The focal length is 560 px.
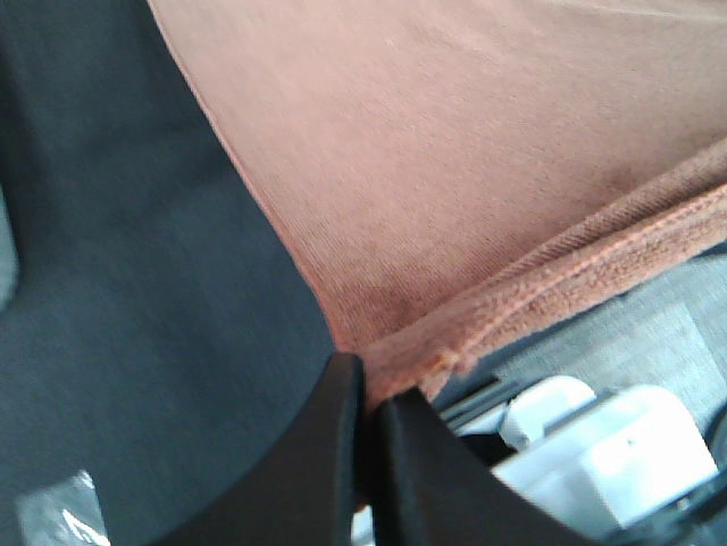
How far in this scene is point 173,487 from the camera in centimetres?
37.3

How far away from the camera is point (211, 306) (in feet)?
1.298

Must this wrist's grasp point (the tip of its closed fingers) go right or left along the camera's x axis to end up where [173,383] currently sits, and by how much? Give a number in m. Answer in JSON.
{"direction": "left", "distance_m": 0.128}

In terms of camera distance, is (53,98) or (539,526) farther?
(53,98)

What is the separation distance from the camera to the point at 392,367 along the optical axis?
0.108 metres

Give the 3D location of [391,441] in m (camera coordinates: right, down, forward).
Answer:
(0.004, 0.029, 0.084)

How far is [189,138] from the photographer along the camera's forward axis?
411 mm

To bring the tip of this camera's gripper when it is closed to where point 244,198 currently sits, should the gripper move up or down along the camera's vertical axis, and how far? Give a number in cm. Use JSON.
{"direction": "up", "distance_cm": 6.8}

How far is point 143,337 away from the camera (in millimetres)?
385

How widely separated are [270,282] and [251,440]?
0.358ft

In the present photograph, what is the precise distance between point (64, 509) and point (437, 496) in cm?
37.7

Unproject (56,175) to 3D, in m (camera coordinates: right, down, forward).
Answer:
(-0.210, -0.050, 0.390)

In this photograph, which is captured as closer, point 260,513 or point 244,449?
point 260,513

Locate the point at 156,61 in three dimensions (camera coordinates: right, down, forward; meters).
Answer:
(-0.151, -0.137, 0.415)

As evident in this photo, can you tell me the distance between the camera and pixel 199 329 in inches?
15.43

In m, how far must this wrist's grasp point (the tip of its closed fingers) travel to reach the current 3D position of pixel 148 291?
0.306

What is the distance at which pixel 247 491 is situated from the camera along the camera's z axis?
69mm

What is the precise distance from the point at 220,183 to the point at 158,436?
0.586 ft

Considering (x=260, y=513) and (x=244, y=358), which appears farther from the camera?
(x=244, y=358)

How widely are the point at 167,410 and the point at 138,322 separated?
6.2 centimetres

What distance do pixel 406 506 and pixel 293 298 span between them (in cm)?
34.4

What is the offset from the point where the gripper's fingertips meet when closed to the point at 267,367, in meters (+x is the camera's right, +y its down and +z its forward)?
(-0.066, 0.053, 0.275)

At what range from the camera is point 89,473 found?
366 millimetres

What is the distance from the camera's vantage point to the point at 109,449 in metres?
0.370
